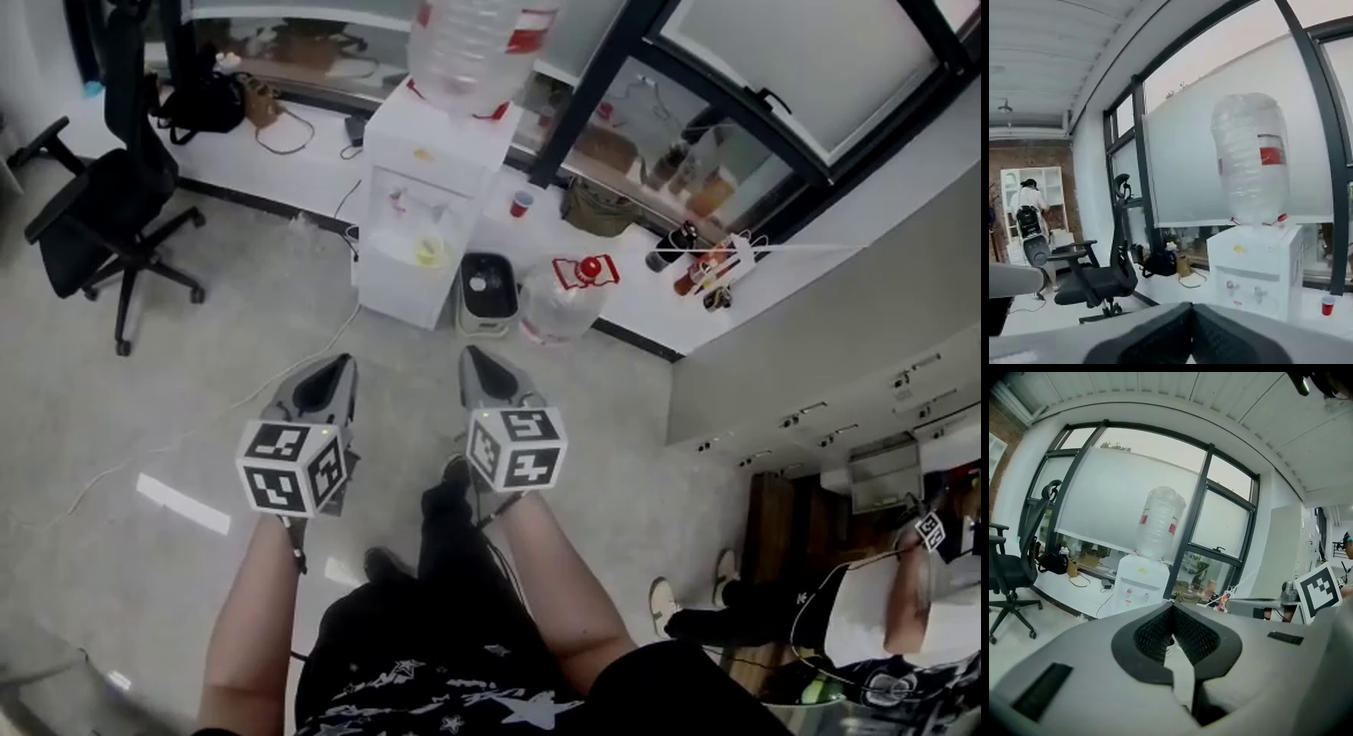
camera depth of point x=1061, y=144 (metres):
3.2
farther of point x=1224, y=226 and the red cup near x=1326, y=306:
point x=1224, y=226
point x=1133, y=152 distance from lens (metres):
2.2
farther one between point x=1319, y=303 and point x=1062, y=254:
point x=1062, y=254
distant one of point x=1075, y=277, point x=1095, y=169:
point x=1095, y=169
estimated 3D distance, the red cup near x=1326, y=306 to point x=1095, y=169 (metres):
2.9
